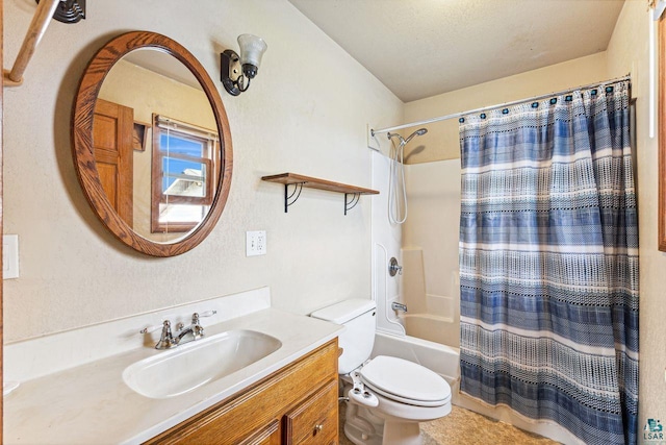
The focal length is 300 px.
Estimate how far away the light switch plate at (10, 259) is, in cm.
79.2
